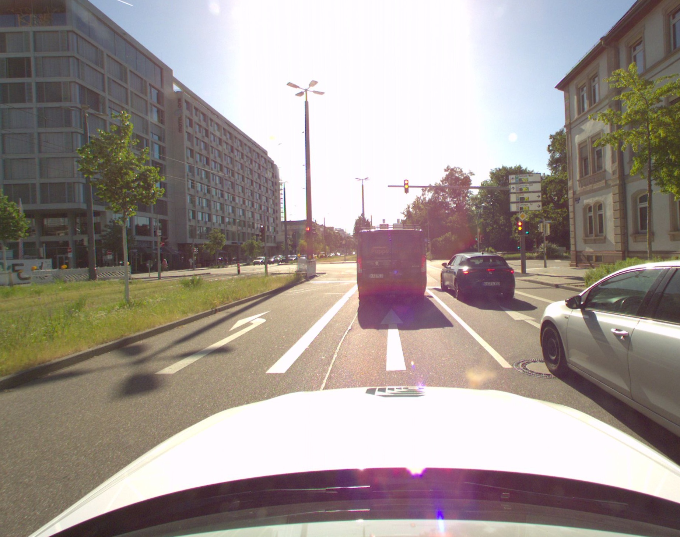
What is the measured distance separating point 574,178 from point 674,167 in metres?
13.8

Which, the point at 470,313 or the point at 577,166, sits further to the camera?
the point at 577,166

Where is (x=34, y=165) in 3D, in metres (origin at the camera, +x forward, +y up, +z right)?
(49.34, 12.69, -36.98)

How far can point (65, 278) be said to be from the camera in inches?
1090

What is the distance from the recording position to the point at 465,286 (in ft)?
32.6

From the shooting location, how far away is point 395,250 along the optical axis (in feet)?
33.5

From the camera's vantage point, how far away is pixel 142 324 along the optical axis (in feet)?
25.1

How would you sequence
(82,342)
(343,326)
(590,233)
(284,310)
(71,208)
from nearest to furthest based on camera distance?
1. (82,342)
2. (343,326)
3. (284,310)
4. (590,233)
5. (71,208)

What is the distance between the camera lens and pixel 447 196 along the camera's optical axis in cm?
7085

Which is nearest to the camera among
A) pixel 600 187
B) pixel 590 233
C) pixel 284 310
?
pixel 284 310

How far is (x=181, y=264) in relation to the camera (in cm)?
5923

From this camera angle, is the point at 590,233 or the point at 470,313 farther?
the point at 590,233

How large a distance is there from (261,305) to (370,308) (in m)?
3.29

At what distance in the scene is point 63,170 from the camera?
48.9m

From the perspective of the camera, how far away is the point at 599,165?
859 inches

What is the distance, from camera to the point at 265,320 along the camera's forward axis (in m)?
8.57

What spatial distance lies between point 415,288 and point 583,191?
1673 cm

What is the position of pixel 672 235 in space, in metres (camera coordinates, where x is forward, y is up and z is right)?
(13.48, 1.37, 14.33)

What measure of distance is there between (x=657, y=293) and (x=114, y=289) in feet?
73.6

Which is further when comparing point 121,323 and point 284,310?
point 284,310

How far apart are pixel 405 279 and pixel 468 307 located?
1.95 meters

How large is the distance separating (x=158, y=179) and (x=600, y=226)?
21.7 meters

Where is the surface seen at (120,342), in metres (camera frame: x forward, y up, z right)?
(6.63, -1.21, -3.58)
